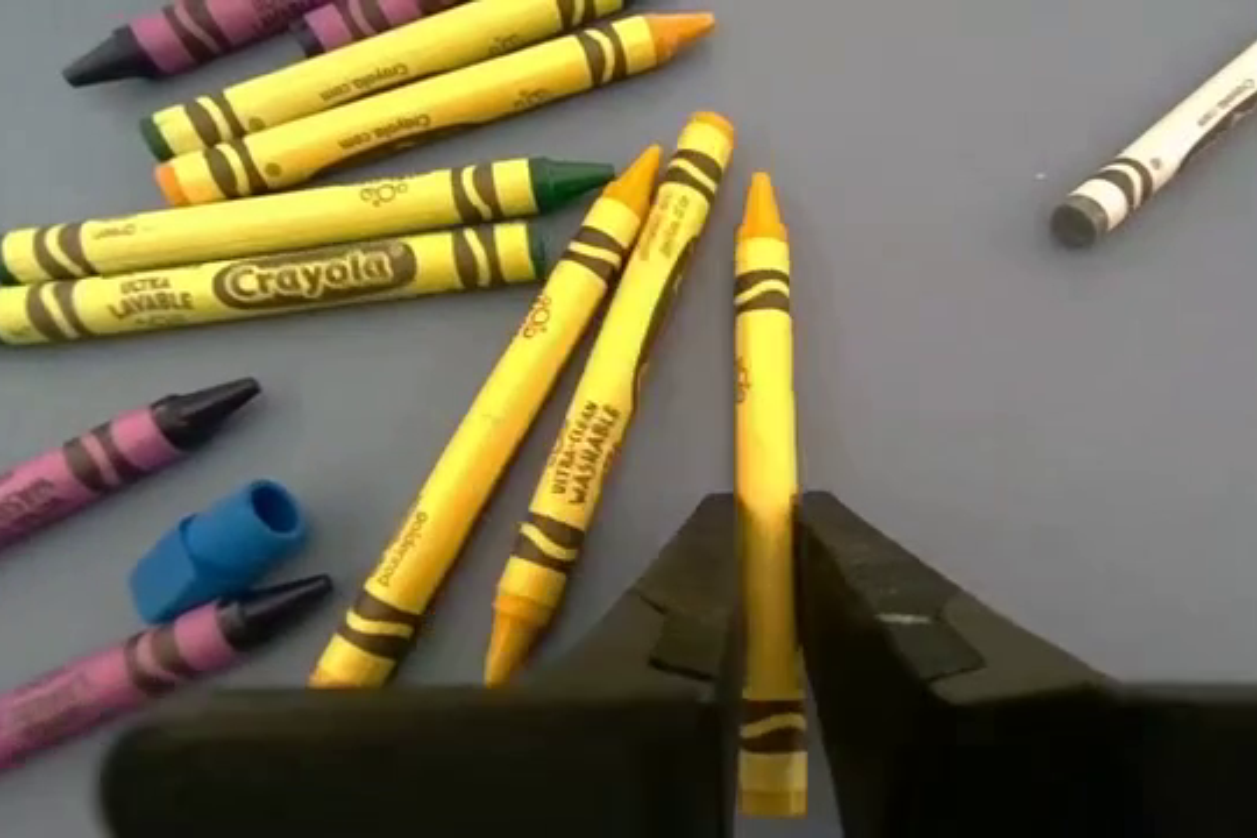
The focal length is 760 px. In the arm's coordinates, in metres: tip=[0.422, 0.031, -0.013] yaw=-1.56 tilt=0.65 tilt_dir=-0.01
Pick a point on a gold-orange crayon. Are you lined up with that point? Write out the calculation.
Gold-orange crayon: pixel (762, 350)
Spot straight below the gripper: (771, 544)
Offset right in the picture ~ -0.002 m
Offset up in the picture ~ 0.027 m
Picture right, in the arm's axes = (cos(yaw), sin(yaw)) = (cos(-1.56), sin(-1.56)) = (0.011, -1.000)
Picture up, in the arm's axes = (-sin(yaw), cos(yaw)) = (1.000, 0.011)
Move = offset right * picture right + offset up * picture up = -0.002 * (0.011, -1.000) + 0.027 * (1.000, 0.011) = (0.027, 0.002) m
Goal = tip + move = (0.422, 0.031) + (0.027, 0.002) = (0.449, 0.033) m
Length of the move = sqrt(0.027**2 + 0.002**2) = 0.027 m
Lined up (within 0.02 m)? 0.027 >= 0.02, so no
